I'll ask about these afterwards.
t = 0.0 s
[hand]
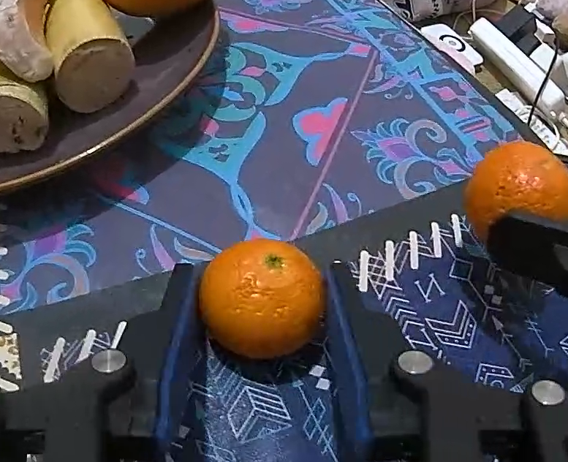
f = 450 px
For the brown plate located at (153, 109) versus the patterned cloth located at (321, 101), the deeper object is the patterned cloth.
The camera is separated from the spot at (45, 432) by 6.4 cm.
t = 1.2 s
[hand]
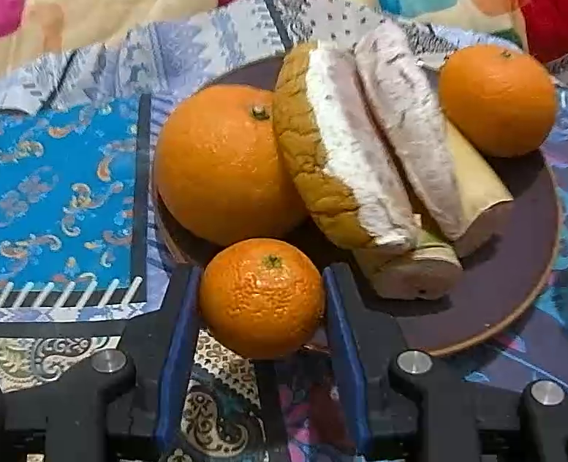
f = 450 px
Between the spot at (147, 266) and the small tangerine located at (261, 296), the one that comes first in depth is the small tangerine located at (261, 296).
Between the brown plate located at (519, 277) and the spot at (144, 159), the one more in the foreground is the brown plate located at (519, 277).
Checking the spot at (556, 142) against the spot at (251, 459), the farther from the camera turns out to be the spot at (556, 142).
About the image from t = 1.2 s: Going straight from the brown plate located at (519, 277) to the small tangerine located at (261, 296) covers 12.0 cm.
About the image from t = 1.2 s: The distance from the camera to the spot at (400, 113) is 14.8 cm.
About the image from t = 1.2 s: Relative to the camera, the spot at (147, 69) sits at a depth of 36.2 cm.
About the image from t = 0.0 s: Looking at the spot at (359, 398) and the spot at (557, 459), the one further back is the spot at (359, 398).
